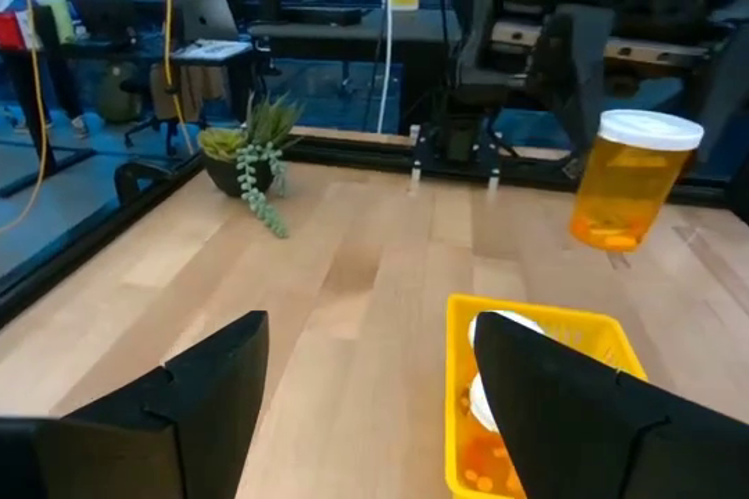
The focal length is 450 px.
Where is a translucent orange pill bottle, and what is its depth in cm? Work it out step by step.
Location: (645, 144)
Opposite edges: (613, 249), (656, 113)
Size in pixels = √((656 − 613)² + (249 − 113)²) = 143 px
Physical size ≈ 7.7 cm
Distance from the camera = focal length × physical size ÷ size in pixels = 450 × 7.7 ÷ 143 = 24.2 cm
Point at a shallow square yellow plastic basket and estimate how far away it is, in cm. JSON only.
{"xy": [587, 331], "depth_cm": 31.1}
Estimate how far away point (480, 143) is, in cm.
67.2
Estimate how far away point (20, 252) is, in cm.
206.8
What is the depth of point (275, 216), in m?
0.530
